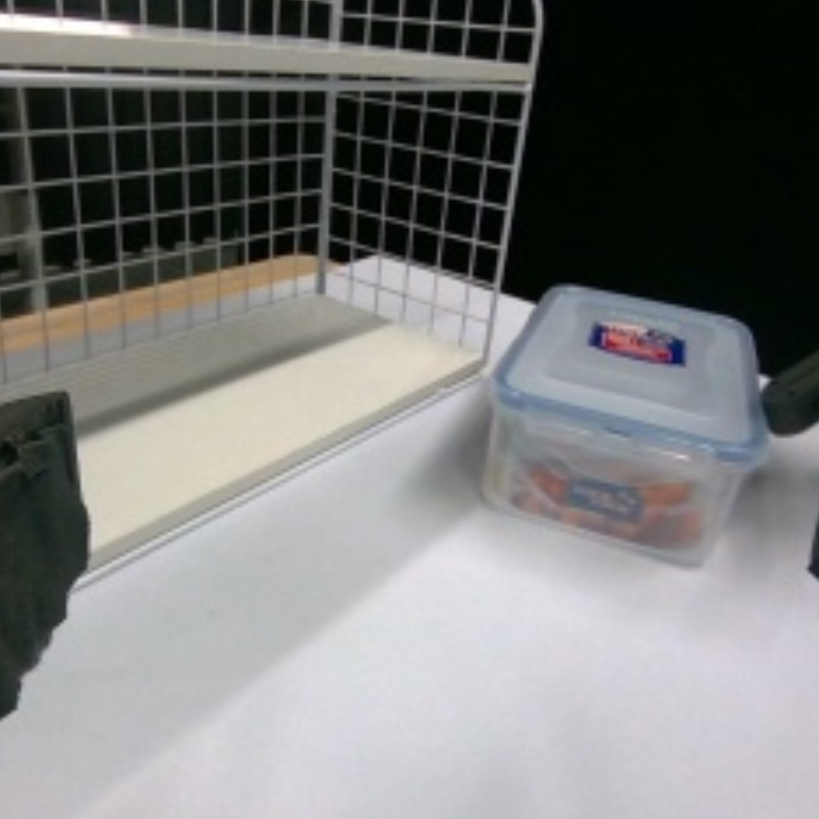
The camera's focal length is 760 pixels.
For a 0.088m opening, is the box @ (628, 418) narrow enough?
no
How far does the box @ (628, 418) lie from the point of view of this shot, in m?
0.338
